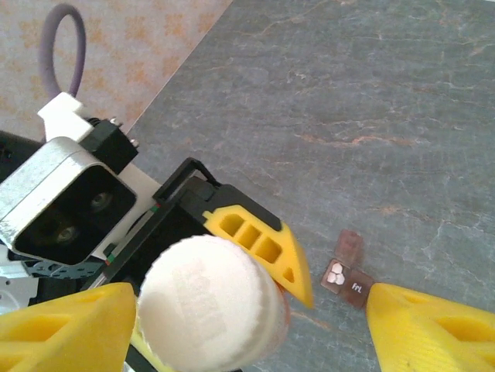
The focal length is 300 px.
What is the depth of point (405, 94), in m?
0.44
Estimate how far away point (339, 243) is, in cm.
37.3
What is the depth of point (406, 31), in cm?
47.6
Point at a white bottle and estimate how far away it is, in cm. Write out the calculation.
Pixel: (213, 314)
Edges: (153, 353), (262, 268)
Size in the image = √((262 − 153)² + (353 − 268)²) = 138 px
True size ≈ 4.0 cm
Distance from the camera = focal length × true size / size in the image = 300 × 4.0 / 138 = 8.7 cm
